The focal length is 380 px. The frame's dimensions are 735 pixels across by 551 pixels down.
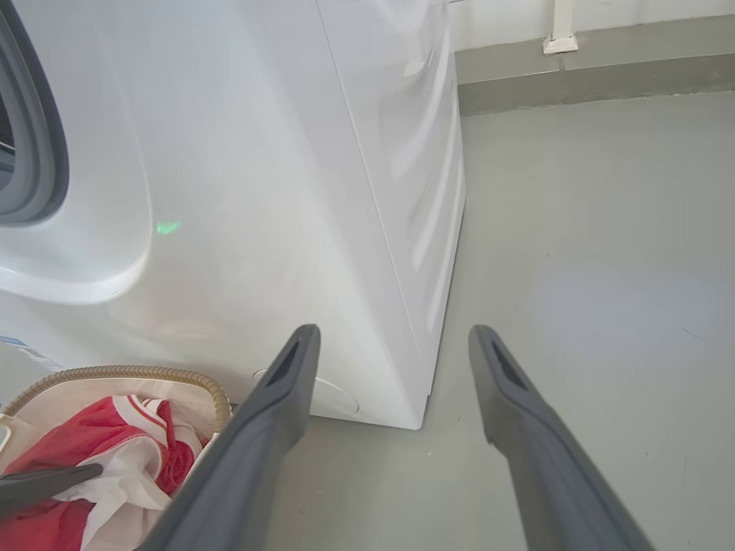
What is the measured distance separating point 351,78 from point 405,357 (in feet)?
0.668

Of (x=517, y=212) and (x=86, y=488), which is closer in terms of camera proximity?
(x=86, y=488)

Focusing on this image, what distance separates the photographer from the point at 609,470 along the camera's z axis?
1.013 feet

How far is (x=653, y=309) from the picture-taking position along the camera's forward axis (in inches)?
15.65

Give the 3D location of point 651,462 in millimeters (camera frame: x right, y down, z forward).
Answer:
(244, 161, 303)

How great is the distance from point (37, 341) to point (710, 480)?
27.53 inches

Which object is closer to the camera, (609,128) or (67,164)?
(67,164)

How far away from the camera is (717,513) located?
0.874 ft

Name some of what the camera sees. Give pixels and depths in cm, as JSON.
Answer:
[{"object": "washing machine", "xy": [260, 191], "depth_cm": 17.4}, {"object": "clothes", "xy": [115, 428], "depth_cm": 34.6}, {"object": "white pipe", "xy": [563, 29], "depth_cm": 68.7}, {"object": "basket", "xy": [122, 373], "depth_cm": 38.1}]

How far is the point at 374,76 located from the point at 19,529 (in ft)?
1.332

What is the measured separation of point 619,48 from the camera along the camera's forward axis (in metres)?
0.676

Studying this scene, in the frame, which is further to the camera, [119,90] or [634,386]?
[634,386]

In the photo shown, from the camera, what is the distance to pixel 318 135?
16.3cm

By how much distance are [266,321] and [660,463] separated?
1.140 feet

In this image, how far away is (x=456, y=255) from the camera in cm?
52.8

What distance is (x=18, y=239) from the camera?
1.026 feet

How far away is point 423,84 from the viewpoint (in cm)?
31.5

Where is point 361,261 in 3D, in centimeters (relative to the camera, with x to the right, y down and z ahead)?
(-0.3, -0.8, 21.1)
